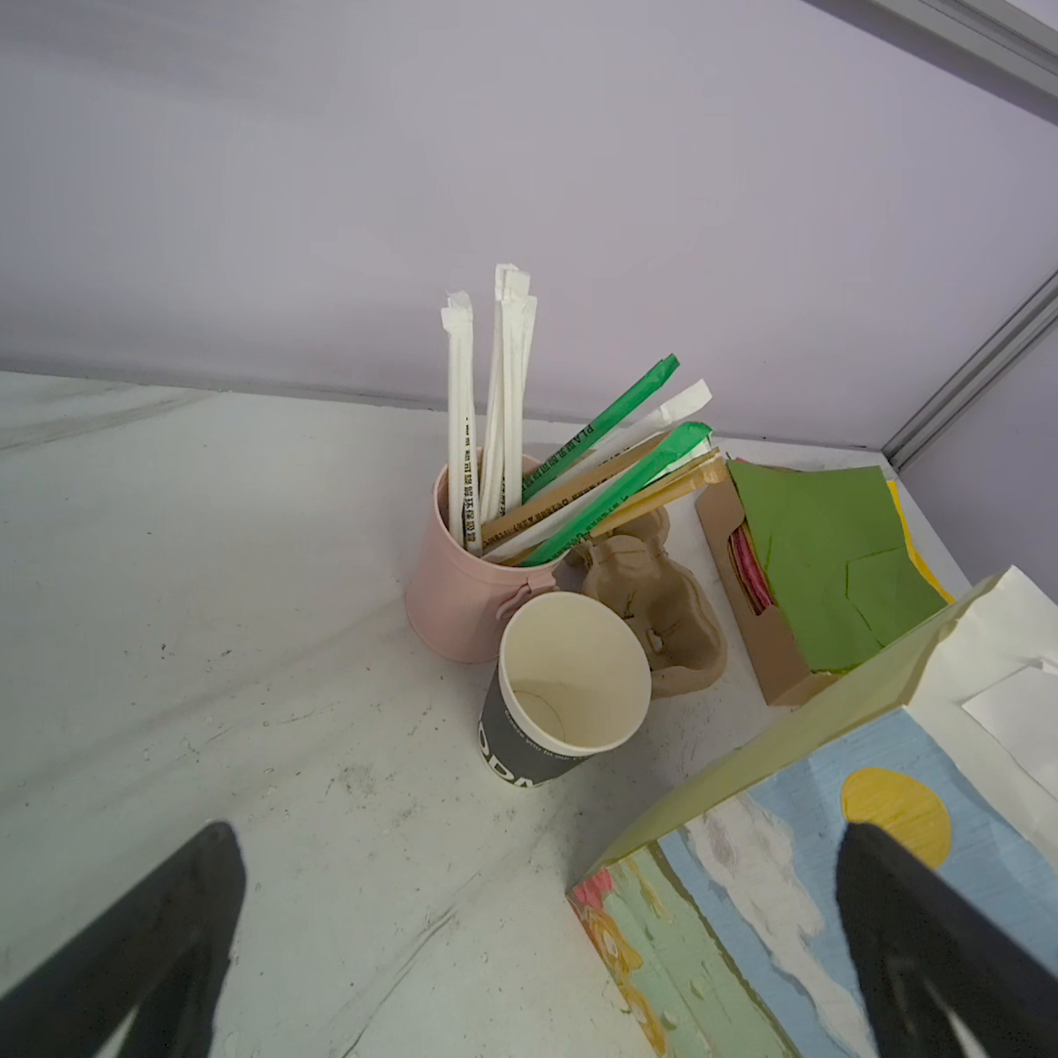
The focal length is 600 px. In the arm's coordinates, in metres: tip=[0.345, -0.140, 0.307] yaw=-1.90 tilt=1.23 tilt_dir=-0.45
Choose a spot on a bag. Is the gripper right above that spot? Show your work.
Bag: pixel (972, 743)
Where the gripper would land: (356, 1035)
Offset right in the picture ~ 0.227 m
Offset up in the picture ~ 0.081 m
Picture right, in the arm's axes = (cos(yaw), sin(yaw)) = (cos(-1.90), sin(-1.90)) = (-0.323, -0.946)
Picture up, in the arm's axes = (-sin(yaw), cos(yaw)) = (0.946, -0.323)
Move = offset right * picture right + offset up * picture up = 0.227 * (-0.323, -0.946) + 0.081 * (0.946, -0.323) = (0.003, -0.241) m
New position = tip + move = (0.345, -0.140) + (0.003, -0.241) = (0.348, -0.381) m
Distance to move = sqrt(0.003**2 + (-0.241)**2) = 0.241 m
Lined up (within 0.02 m)? 0.241 >= 0.02, so no
